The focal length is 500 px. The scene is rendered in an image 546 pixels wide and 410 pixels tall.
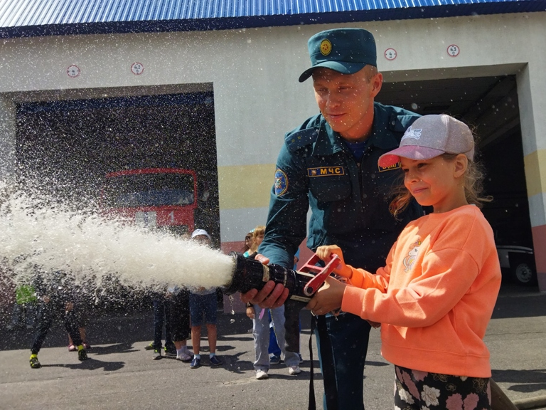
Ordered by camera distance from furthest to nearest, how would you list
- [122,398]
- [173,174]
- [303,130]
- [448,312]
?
[173,174] → [122,398] → [303,130] → [448,312]

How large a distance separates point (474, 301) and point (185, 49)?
1005 cm

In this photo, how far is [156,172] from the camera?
1049 centimetres

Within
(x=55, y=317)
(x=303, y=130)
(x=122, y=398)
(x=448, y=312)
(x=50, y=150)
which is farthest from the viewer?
(x=50, y=150)

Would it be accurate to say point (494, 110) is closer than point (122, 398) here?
No

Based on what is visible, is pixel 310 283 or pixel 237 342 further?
pixel 237 342

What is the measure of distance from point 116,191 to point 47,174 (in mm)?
5050

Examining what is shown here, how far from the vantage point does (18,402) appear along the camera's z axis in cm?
542

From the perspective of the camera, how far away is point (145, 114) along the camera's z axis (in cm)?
1268

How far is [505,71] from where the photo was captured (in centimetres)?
1114

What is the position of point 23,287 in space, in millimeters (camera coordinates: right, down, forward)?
(-3588, 1182, 7415)

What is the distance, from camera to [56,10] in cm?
1111

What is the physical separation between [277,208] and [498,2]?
9.70 metres

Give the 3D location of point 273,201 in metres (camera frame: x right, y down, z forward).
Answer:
(0.00, -0.02, 2.83)

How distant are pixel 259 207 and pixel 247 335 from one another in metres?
2.98

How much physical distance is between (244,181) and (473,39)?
587cm

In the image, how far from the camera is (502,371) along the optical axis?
17.6 feet

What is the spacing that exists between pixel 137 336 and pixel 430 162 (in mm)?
7688

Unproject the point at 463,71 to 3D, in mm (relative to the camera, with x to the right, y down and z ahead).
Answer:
(4298, -3014, 11055)

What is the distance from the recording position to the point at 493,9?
10367 millimetres

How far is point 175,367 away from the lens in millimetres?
6606

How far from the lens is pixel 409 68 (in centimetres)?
1077

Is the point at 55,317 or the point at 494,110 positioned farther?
the point at 494,110
